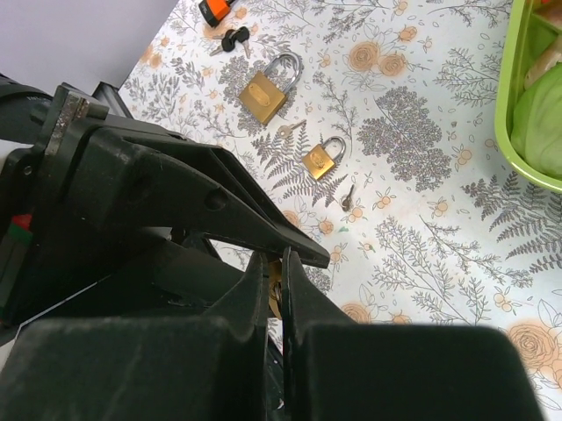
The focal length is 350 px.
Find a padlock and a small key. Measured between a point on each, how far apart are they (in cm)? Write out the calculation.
Padlock: pixel (262, 96), depth ≈ 48.7 cm
Small key: pixel (284, 132), depth ≈ 48.1 cm
Difference in the image plane ≈ 6.0 cm
Depth difference = 48.7 − 48.1 = 0.6 cm
Straight-line distance = √(difference in the image plane² + depth difference²) = √(6.0² + 0.6²) = 6.0 cm
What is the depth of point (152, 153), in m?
0.090
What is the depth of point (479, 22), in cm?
37.0
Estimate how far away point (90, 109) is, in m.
0.090
